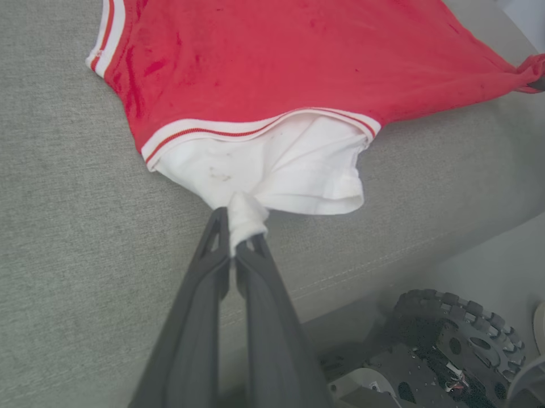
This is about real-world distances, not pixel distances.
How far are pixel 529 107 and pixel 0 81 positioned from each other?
1.878 ft

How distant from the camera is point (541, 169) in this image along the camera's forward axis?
362 millimetres

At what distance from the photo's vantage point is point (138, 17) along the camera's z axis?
0.198 m

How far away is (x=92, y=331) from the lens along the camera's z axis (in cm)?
14.9

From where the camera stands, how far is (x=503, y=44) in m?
0.420

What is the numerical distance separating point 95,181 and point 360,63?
256 mm

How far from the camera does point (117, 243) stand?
16.2 cm

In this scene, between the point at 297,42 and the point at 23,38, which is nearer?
the point at 23,38

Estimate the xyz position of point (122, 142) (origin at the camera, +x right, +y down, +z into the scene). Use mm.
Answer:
(-100, -41, 175)

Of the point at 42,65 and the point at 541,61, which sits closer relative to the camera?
the point at 42,65

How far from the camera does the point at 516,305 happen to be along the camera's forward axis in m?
0.737

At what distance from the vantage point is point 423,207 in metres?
0.270

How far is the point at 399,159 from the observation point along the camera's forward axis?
26.7 cm

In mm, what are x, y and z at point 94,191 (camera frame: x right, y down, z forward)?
(-110, -8, 161)

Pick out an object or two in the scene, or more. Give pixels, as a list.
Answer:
- knobby black wheel (448,340)

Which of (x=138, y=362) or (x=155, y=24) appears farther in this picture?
(x=155, y=24)

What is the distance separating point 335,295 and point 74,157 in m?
0.211

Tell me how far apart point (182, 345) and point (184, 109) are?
0.553ft
